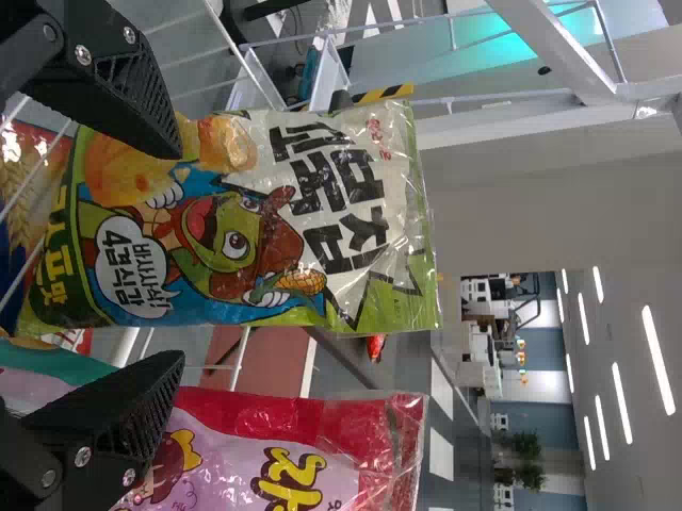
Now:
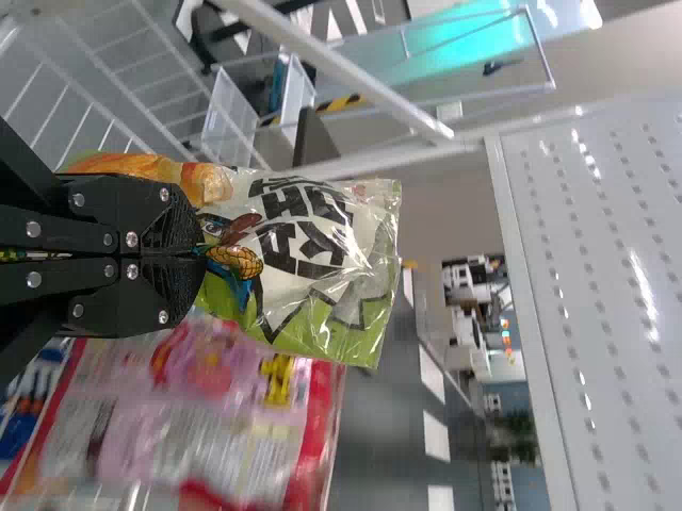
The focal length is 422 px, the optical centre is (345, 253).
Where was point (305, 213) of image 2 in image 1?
moved
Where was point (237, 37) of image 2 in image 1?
[270, 18]
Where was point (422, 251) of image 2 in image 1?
[450, 263]
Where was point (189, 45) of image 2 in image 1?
[219, 18]
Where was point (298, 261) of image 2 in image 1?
moved
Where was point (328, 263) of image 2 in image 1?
moved
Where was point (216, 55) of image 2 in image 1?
[247, 35]
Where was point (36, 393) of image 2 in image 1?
out of view
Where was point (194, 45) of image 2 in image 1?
[224, 19]
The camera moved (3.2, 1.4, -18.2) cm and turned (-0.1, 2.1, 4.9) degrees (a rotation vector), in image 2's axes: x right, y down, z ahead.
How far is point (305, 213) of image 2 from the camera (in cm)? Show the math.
Match in image 1: it moved, so can't triangulate
Depth by eye: about 18.0 cm
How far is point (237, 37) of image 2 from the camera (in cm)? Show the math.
Match in image 1: (270, 18)
Lens distortion: small
Corrected for the turn = (270, 18) rotated by (0.1, -2.1, -4.9) degrees = (234, 23)
Disparity in y = 23 - 37 = -14 px
Pixels from centre = 23 - 253 = -230 px
Depth = (focal length * move down - pixels from centre * move ahead) / disparity = (422 * 1.4 - (-230) * (-18.2)) / (-14) = (590.8 - 4186) / (-14) = -3595.2 / (-14) = 256.8 cm
